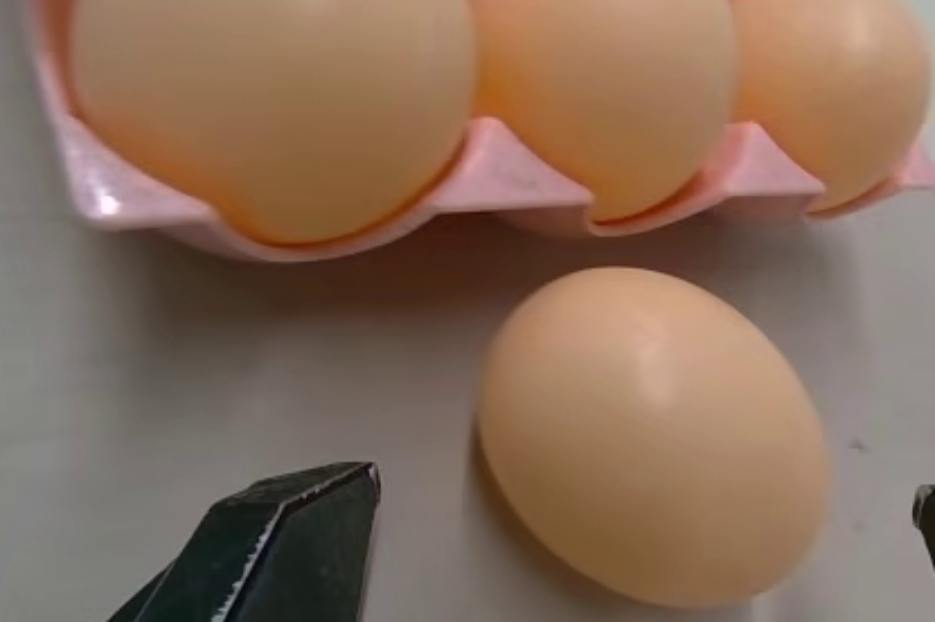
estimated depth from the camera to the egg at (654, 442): 105 mm
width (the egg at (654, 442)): 49 mm
